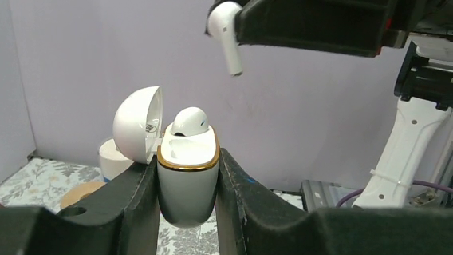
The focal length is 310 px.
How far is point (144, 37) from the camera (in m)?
0.71
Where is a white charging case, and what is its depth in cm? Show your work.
Position in the image: (187, 188)
Edge pixels: (134, 92), (212, 207)
Span in the image = sqrt((212 - 134)^2 + (207 - 92)^2) = 139 px
Physical span ≈ 5.2 cm
Depth = focal length * physical span / span in the image = 310 * 5.2 / 139 = 11.6 cm
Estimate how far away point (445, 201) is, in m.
0.69
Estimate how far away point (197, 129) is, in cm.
13.3
